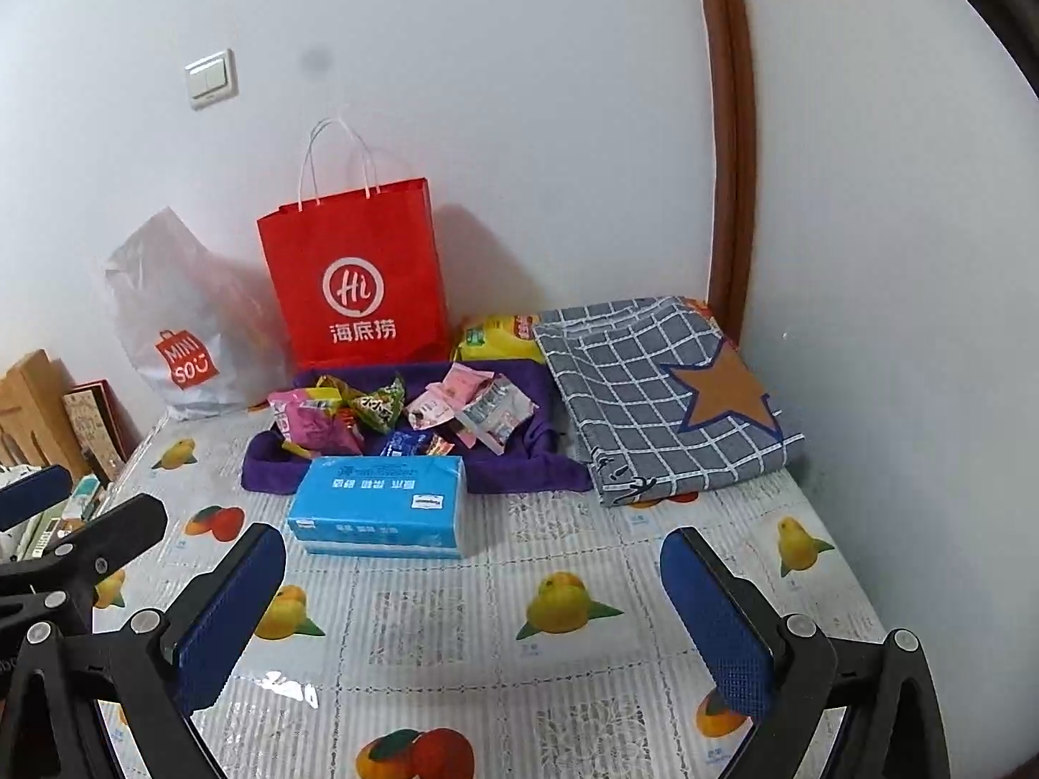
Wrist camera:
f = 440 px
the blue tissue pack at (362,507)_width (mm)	93
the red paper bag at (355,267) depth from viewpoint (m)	0.54
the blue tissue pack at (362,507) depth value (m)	0.37
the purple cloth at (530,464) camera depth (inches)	17
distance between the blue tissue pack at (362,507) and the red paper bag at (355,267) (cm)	32
